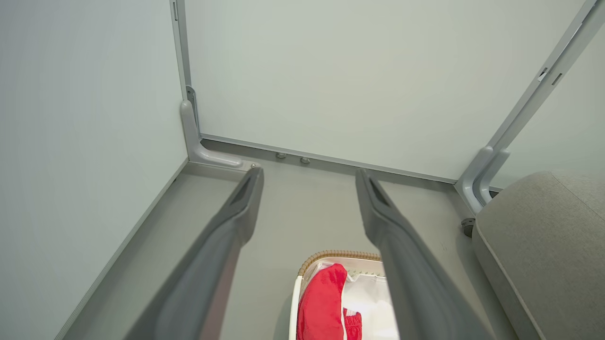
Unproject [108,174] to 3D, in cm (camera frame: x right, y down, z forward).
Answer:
(-36.0, -1.1, 40.9)

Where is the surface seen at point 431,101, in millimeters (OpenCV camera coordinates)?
(400, -248, 715)

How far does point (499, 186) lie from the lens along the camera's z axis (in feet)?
2.95

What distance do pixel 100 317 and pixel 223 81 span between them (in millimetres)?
688

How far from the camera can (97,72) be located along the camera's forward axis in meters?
0.34

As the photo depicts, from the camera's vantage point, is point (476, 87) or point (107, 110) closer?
point (107, 110)

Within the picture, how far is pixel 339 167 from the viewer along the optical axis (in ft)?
3.18

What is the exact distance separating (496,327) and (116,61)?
1.01 metres

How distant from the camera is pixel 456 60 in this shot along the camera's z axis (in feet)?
2.09

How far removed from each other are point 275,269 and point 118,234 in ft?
1.18

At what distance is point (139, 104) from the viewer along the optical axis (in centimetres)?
46.0

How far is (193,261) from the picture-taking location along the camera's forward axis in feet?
0.23

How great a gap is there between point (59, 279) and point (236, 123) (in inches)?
24.63

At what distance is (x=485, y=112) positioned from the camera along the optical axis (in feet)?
2.37

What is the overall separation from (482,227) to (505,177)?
1.296ft

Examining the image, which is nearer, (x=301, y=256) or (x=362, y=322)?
(x=362, y=322)

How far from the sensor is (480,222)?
64.6 cm

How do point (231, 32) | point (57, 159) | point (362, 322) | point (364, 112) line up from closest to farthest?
point (57, 159)
point (362, 322)
point (231, 32)
point (364, 112)

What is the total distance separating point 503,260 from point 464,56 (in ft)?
1.83

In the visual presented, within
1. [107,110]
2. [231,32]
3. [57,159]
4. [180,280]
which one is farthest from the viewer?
[231,32]

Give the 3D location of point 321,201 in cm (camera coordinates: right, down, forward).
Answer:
(6.2, 7.6, 81.2)

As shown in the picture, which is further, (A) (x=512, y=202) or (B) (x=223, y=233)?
(A) (x=512, y=202)

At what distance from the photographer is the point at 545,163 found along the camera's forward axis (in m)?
0.81
